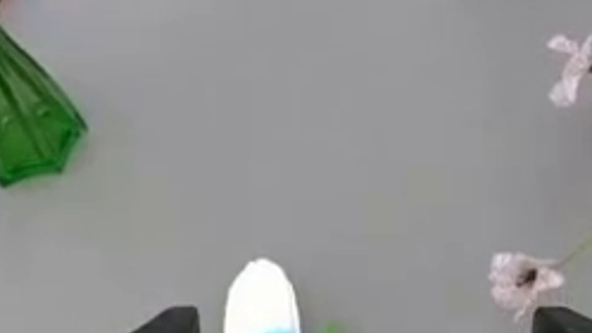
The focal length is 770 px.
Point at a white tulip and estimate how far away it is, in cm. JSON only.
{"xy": [262, 315], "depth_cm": 32.4}
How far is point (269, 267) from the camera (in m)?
0.341
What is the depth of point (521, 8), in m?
0.450
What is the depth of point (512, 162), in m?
0.386
